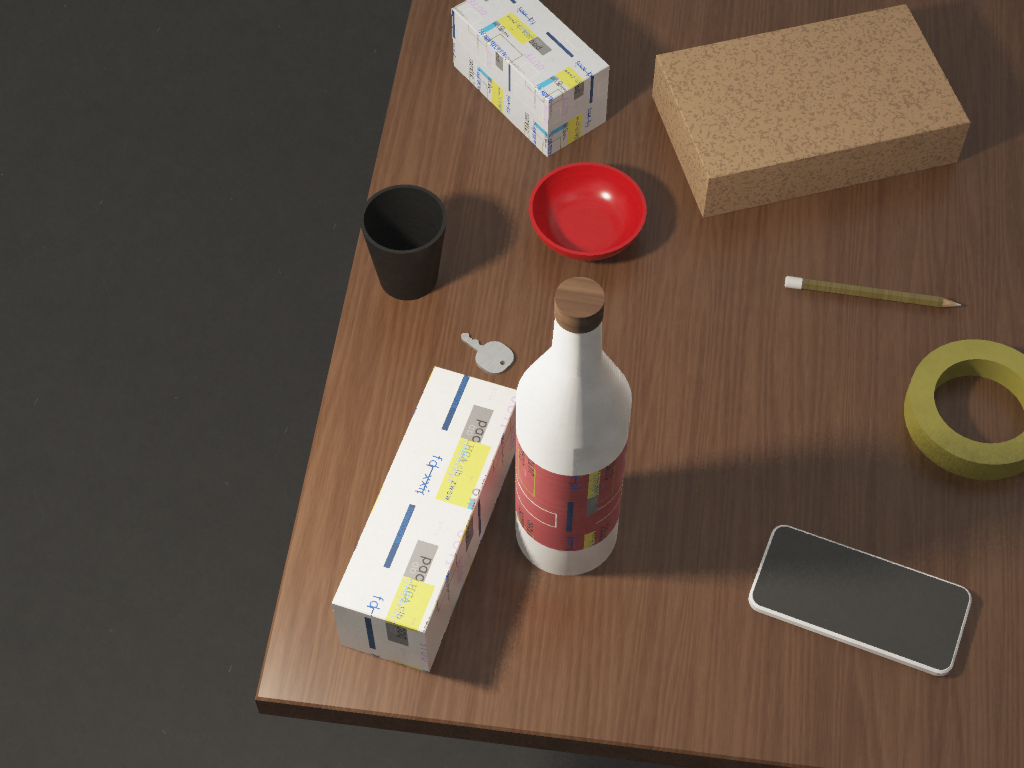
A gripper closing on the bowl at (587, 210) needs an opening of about 0.3 feet.
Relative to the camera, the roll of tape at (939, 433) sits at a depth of 4.3 feet.
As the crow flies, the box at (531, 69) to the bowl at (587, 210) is 0.4 feet.
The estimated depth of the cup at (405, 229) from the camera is 4.6 feet.
